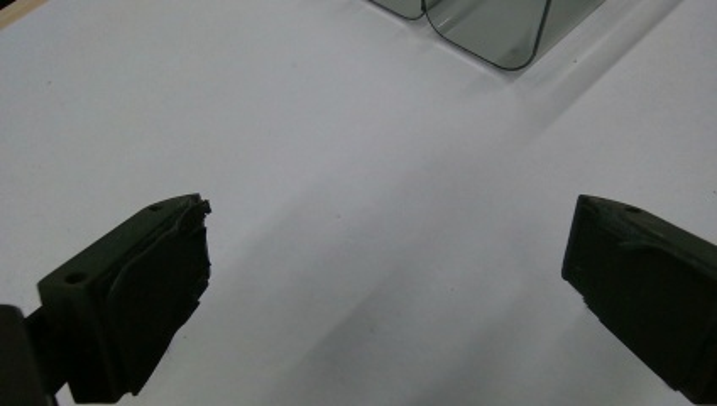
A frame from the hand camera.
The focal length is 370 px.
Which one is deeper in the image, the spot at pixel column 560, row 17 or the spot at pixel column 139, row 378? the spot at pixel column 560, row 17
Which one is deeper in the image, the spot at pixel column 457, row 192 or the spot at pixel column 399, row 378? the spot at pixel column 457, row 192
Which one is deeper in the image, the spot at pixel column 362, row 227 or the spot at pixel column 470, row 305? the spot at pixel column 362, row 227
What's the distance from my viewpoint to the spot at pixel column 697, row 129, in cm? approximately 13.6 cm
Estimate, in the real 3D scene, the distance from the spot at pixel column 399, row 378 to the spot at pixel column 457, row 192. (in cm) approximately 7.1 cm
